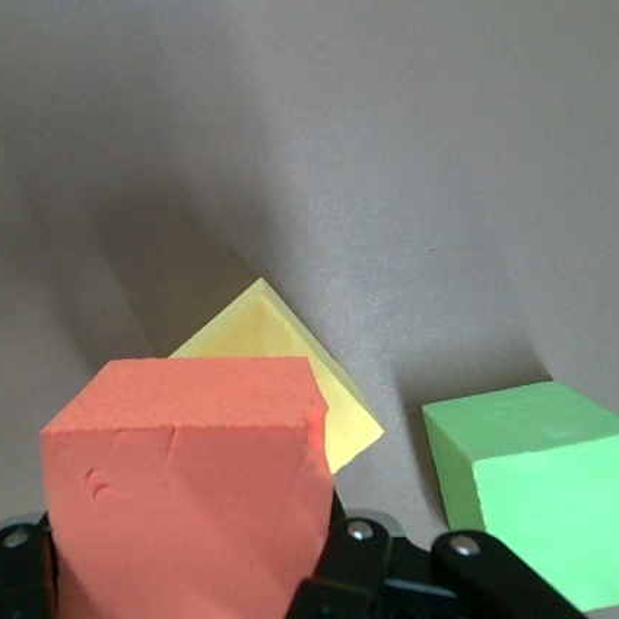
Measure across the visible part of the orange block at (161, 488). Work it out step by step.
Physical size: about 5.6 cm
Edge pixels: (45, 488), (332, 488)
Size in pixels = 332 - 45 = 287 px
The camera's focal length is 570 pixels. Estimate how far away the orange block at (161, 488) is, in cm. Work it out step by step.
Distance = focal length * physical size / size in pixels = 570 * 5.6 / 287 = 11.1 cm
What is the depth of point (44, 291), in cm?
24.4
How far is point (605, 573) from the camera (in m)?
0.185
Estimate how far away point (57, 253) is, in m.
0.242
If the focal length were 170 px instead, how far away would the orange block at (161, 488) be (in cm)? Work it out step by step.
Distance = focal length * physical size / size in pixels = 170 * 5.6 / 287 = 3.3 cm
